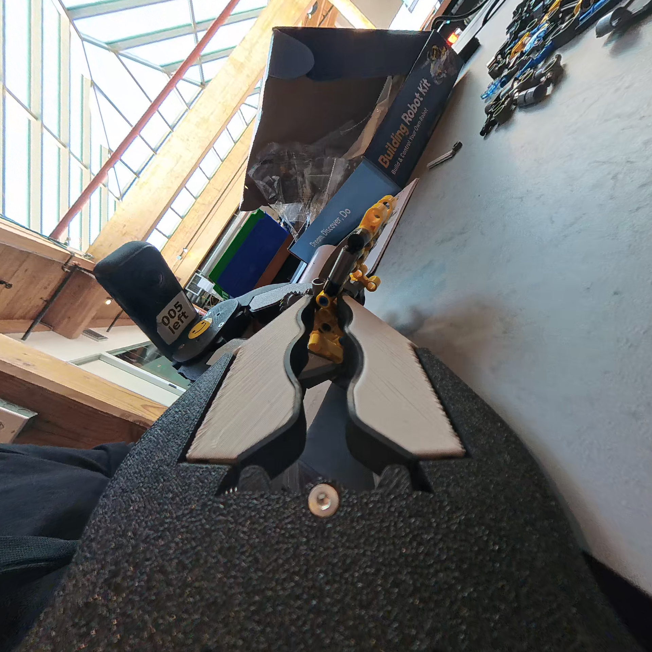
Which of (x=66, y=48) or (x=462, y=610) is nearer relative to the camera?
(x=462, y=610)

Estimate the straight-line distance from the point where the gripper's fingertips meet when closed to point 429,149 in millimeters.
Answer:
271

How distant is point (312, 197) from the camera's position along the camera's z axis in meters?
0.482

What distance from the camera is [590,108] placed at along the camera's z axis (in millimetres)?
121

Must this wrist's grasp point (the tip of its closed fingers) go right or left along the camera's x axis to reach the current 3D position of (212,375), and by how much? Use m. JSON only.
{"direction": "left", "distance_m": 0.035}

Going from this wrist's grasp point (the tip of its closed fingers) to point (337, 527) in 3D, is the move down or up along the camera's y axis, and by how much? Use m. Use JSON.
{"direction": "down", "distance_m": 0.050}

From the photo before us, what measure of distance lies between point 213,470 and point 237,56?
702.7 centimetres

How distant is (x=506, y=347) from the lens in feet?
0.304

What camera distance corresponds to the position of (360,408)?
7.5 centimetres

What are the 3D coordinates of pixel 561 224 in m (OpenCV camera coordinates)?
(0.087, -0.037, 0.100)

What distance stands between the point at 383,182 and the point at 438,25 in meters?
2.107

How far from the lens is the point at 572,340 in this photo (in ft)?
0.251

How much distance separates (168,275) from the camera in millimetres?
225

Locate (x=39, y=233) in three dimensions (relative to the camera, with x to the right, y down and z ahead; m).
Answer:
(-3.974, -1.281, 3.800)

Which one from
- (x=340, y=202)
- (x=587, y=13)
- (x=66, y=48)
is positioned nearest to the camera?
(x=587, y=13)

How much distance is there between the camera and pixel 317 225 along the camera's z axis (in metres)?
0.447

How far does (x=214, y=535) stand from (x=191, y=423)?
30 millimetres

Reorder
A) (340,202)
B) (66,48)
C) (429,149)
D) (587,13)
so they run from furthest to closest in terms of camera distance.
(66,48)
(340,202)
(429,149)
(587,13)

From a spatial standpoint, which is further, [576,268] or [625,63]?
[625,63]

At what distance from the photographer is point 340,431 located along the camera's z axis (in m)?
0.154

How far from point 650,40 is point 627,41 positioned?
1.6cm

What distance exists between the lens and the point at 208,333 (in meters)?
0.228

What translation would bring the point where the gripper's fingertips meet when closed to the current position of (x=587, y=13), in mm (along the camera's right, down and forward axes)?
(150, -165, 4)

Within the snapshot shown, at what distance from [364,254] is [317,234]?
359 millimetres

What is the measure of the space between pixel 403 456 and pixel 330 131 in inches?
21.06

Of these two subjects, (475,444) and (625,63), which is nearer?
(475,444)

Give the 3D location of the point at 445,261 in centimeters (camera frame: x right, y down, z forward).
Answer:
(6.8, -3.6, 15.4)
